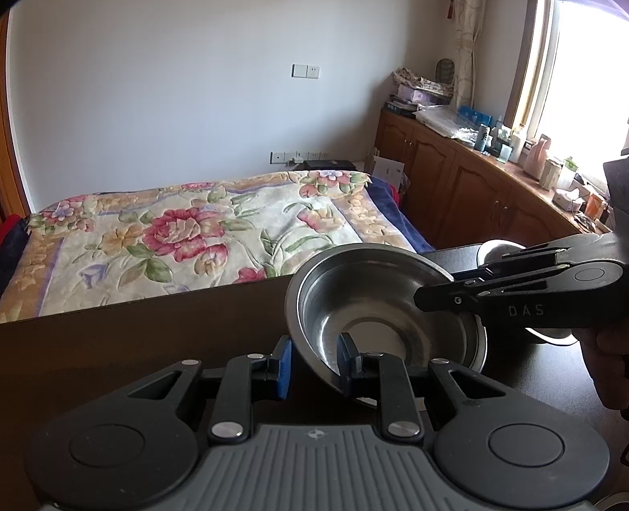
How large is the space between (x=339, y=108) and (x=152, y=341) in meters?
1.904

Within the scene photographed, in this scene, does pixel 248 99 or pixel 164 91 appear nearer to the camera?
pixel 164 91

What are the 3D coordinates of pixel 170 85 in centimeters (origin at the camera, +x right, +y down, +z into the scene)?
(-80.3, -96.5, 134.0)

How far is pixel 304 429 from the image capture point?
0.060 m

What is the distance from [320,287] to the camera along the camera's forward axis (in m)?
0.193

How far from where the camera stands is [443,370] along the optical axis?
85 millimetres

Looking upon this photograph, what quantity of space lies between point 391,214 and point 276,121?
1049 mm

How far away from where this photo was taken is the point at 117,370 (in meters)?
0.153

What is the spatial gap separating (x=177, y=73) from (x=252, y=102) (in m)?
0.493

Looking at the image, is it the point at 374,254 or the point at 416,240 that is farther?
the point at 416,240

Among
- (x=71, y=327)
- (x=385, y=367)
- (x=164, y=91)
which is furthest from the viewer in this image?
(x=164, y=91)

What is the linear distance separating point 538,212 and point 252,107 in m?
1.585

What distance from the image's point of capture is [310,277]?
18.3 centimetres

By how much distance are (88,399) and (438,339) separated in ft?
0.777

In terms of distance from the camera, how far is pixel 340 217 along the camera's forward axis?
1.015 m

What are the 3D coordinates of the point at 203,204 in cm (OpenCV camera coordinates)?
(-38.6, -18.3, 98.7)

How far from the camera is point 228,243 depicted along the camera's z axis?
0.845 metres

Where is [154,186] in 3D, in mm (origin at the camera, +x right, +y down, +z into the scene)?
(-1010, -451, 1671)

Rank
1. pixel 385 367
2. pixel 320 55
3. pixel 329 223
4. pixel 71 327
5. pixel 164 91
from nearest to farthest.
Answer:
1. pixel 385 367
2. pixel 71 327
3. pixel 329 223
4. pixel 164 91
5. pixel 320 55

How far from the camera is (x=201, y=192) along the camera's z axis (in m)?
1.048

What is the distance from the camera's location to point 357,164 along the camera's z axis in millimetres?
2017

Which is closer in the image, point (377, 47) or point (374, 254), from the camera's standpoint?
point (374, 254)

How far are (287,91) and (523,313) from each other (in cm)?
181.5
